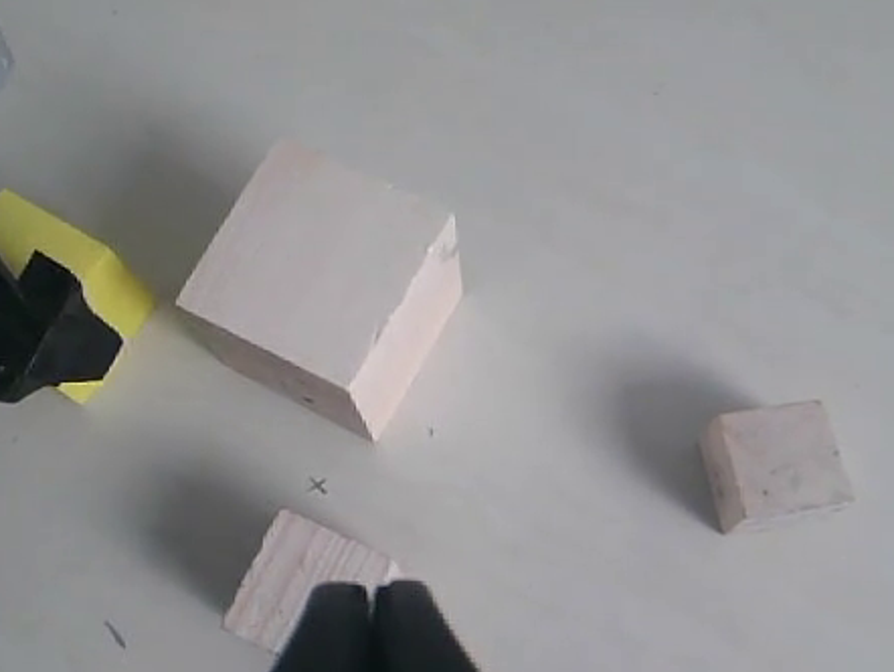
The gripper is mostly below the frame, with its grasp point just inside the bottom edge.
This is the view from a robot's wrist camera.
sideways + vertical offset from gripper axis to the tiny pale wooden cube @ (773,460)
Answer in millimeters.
Right 154 millimeters, down 83 millimeters
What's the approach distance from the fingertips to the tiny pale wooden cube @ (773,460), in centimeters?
23.4 centimeters
